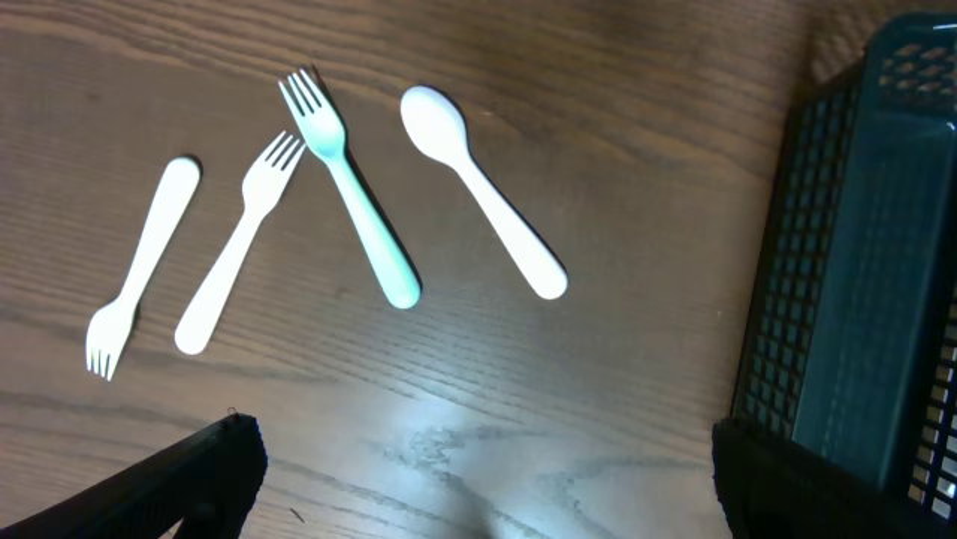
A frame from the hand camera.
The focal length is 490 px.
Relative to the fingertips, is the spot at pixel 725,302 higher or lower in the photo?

higher

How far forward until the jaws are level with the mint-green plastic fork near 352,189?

~23.0 cm

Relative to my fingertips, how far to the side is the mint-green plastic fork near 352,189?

left by 8.3 cm

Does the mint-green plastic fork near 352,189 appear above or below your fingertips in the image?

above

